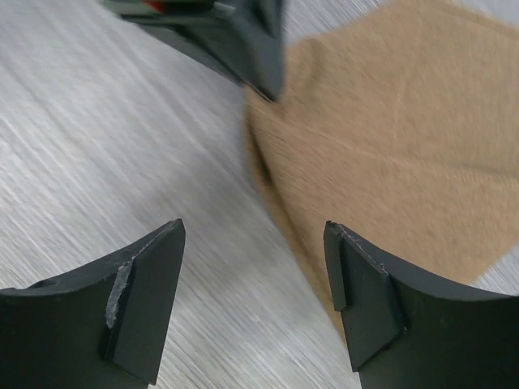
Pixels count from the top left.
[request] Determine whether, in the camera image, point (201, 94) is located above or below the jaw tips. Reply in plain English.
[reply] Point (201, 94) appears above the jaw tips in the camera image.
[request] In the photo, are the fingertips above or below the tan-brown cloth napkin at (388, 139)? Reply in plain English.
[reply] In the photo, the fingertips are below the tan-brown cloth napkin at (388, 139).
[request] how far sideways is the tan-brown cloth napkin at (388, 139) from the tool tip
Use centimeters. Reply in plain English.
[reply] The left-right offset of the tan-brown cloth napkin at (388, 139) with respect to the end effector is 10.4 centimeters to the right.
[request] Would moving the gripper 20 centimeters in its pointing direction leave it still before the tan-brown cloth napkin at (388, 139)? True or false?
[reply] false
